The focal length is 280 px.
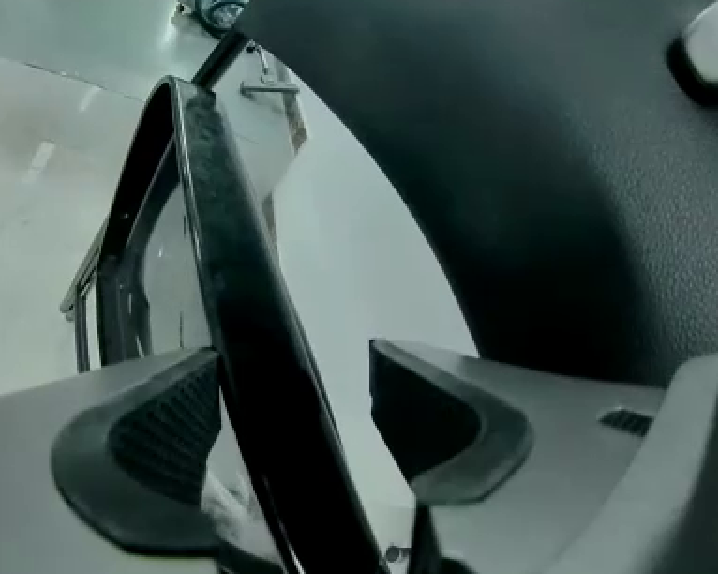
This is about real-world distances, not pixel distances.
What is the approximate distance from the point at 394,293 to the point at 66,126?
1.105 m

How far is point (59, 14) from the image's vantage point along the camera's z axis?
346 millimetres

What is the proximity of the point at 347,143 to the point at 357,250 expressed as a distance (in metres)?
0.334

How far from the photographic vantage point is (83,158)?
23.57 inches

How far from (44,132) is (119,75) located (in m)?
0.337

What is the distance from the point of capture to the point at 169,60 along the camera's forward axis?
69.6 cm

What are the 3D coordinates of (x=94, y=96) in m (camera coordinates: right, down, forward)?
(-0.754, -0.516, 0.464)

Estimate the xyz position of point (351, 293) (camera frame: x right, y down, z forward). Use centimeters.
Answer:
(-1.8, 1.7, 71.2)

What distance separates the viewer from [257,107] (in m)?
0.941

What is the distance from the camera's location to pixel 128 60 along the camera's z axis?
55.3 cm

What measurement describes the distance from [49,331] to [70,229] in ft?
0.999

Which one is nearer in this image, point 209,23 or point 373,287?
point 373,287

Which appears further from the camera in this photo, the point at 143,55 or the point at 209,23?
the point at 209,23

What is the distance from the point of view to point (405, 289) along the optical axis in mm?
607

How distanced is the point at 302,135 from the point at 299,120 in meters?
0.102

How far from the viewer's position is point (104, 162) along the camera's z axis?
0.654 meters

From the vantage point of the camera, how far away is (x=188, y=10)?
2.905 feet

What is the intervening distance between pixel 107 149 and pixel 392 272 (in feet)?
3.255

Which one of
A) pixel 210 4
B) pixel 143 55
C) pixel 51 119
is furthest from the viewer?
pixel 210 4

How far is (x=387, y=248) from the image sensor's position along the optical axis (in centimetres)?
64.5

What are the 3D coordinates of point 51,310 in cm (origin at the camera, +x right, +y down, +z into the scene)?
(-73.4, 11.5, 46.5)

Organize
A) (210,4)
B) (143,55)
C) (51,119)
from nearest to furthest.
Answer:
(51,119) < (143,55) < (210,4)

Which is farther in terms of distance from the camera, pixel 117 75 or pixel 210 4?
pixel 210 4
